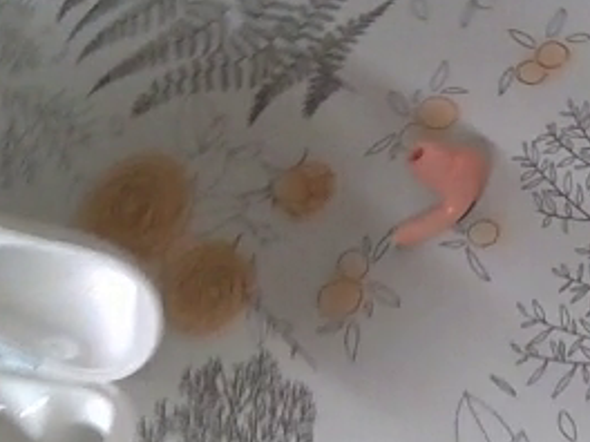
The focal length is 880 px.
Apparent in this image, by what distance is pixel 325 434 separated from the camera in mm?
220

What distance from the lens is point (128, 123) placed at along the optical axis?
0.992ft

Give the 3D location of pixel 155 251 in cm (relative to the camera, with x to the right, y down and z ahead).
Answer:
(-4.1, 0.9, 27.2)

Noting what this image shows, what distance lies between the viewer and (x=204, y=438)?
234 mm

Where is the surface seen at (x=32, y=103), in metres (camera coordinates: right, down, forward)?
(-0.090, -0.040, 0.327)

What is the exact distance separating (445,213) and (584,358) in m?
0.054

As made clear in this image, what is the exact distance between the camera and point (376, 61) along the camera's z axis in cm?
27.1

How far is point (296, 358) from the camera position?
23.4 centimetres

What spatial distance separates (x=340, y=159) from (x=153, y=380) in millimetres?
82

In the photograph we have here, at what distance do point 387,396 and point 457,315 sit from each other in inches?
1.06

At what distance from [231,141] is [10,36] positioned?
0.388 ft

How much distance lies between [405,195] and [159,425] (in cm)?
9.1

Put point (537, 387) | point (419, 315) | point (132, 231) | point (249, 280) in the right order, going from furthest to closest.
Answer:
point (132, 231), point (249, 280), point (419, 315), point (537, 387)

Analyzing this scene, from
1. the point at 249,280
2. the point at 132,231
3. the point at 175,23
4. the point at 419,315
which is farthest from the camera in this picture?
the point at 175,23

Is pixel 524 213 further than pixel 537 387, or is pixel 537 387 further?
pixel 524 213

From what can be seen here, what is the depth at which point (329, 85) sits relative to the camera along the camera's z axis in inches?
10.81

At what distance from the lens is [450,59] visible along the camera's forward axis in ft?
0.853

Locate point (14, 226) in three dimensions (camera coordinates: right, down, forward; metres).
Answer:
(-0.041, 0.001, 0.138)

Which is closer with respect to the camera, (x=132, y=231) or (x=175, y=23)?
(x=132, y=231)

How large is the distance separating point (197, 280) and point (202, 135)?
0.052 meters

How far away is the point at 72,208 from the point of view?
0.295 metres

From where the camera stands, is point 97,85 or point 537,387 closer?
point 537,387

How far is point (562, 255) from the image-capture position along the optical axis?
0.706 feet
